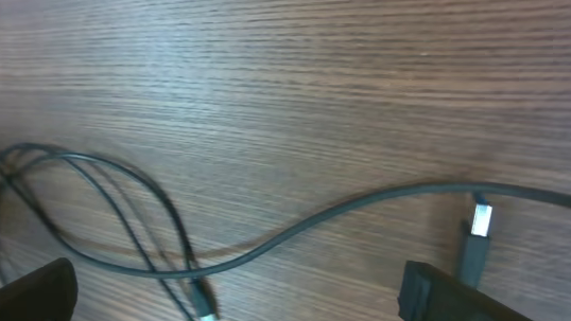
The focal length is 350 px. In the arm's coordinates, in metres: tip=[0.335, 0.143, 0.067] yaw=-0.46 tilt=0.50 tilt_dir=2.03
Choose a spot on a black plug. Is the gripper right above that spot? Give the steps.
Black plug: at (203, 300)
Where the gripper would land: (309, 203)
Offset right in the image: about -0.060 m
Offset up in the image: about -0.066 m
Image right, in the arm's axes = (cos(yaw), sin(yaw)) = (cos(-0.46), sin(-0.46)) = (0.896, -0.444)
Image up, in the arm's axes = (-sin(yaw), cos(yaw)) = (0.444, 0.896)
Move = offset right * image right + offset up * image up = -0.060 * (0.896, -0.444) + (-0.066) * (0.444, 0.896) = (-0.083, -0.032) m
New position = tip + move = (0.335, 0.143) + (-0.083, -0.032) = (0.252, 0.111) m
Length of the move = sqrt((-0.083)^2 + (-0.032)^2) = 0.089 m
Lined up (within 0.02 m)? 0.089 >= 0.02, so no
